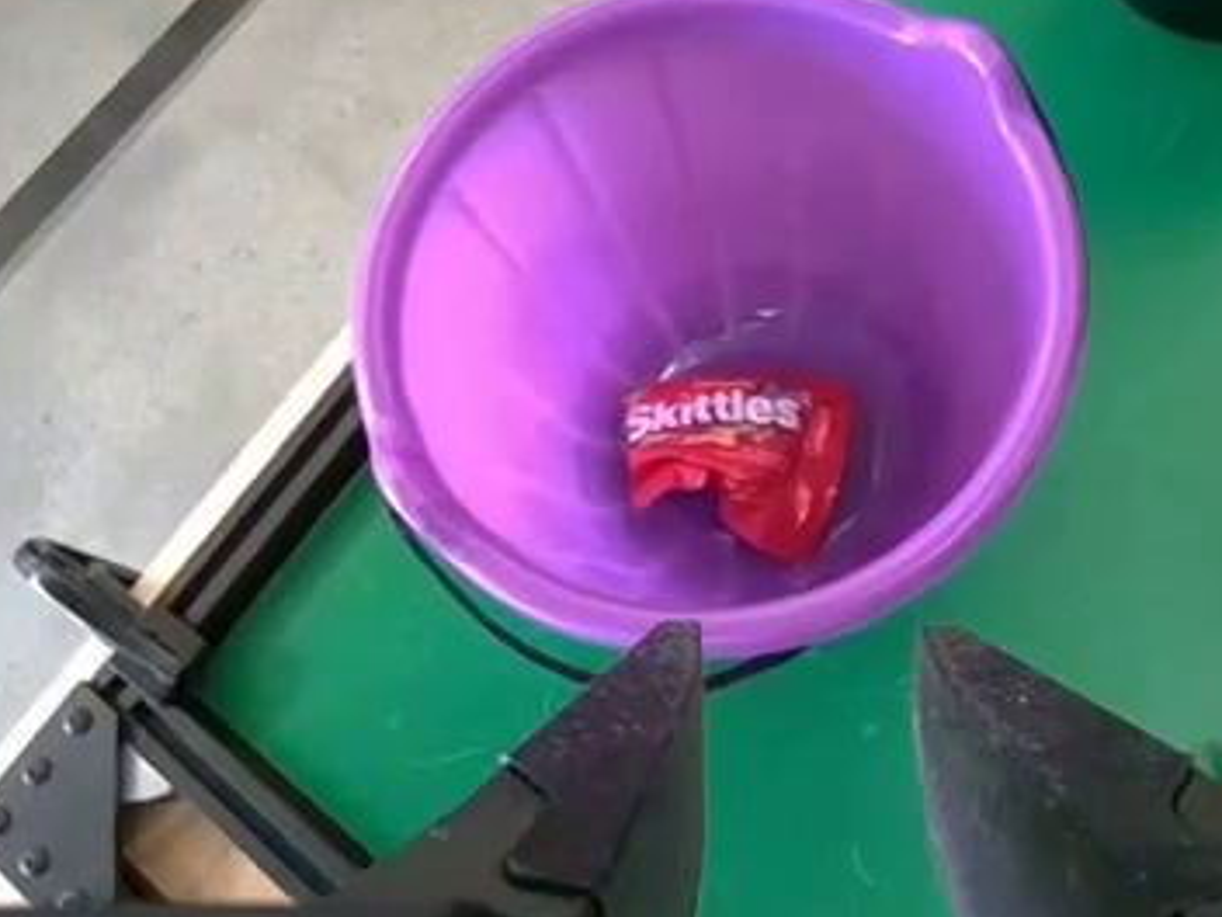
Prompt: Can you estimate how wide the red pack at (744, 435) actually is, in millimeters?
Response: About 68 mm.

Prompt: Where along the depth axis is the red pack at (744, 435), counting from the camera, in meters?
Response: The camera is 0.355 m from the red pack at (744, 435).

